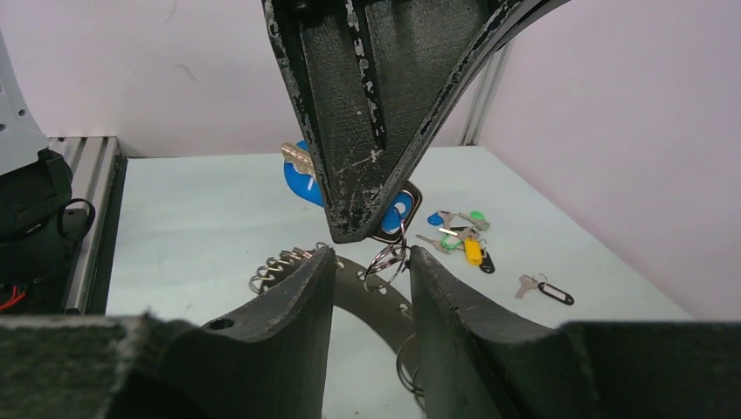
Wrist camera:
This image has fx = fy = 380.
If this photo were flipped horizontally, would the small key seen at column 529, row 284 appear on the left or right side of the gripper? left
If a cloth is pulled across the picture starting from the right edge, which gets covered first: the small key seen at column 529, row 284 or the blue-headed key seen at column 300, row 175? the small key
